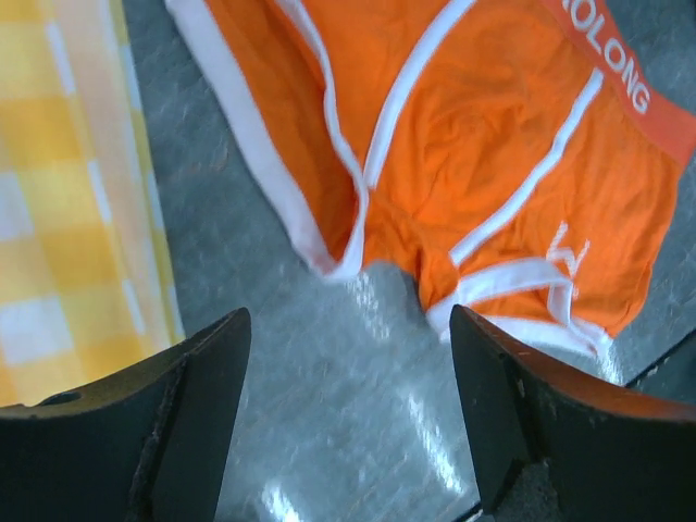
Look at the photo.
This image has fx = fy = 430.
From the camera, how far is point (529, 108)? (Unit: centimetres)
Approx. 25.5 centimetres.
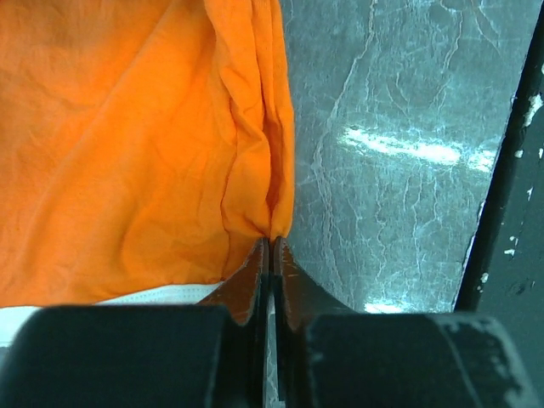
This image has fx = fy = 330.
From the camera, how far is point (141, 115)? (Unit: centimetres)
Approx. 15.1 centimetres.
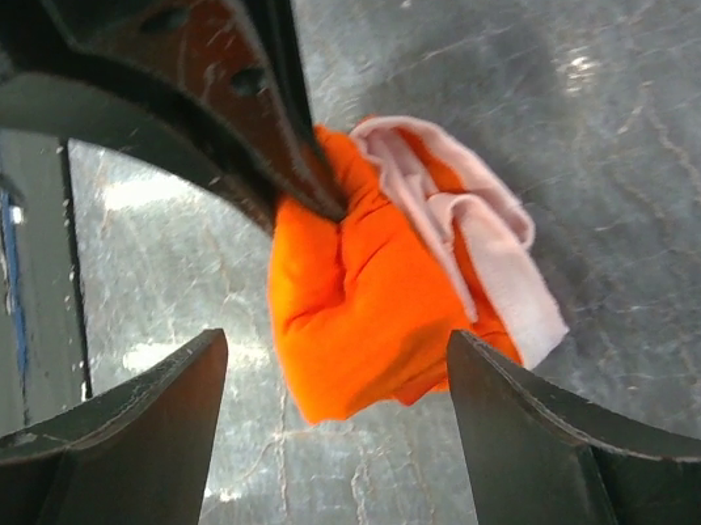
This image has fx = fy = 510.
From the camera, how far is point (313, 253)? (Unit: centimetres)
Approx. 16.5 centimetres.
